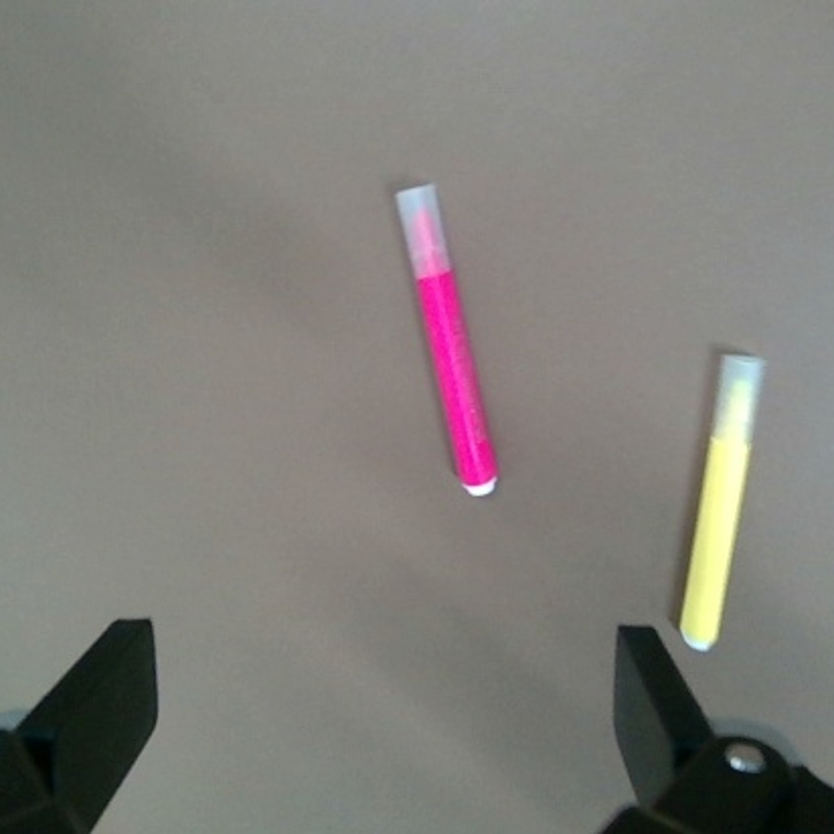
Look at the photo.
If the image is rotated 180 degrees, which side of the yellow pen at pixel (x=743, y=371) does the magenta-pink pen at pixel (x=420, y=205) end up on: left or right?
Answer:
Right
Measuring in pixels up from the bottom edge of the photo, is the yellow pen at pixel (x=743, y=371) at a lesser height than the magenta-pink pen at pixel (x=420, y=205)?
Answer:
Yes
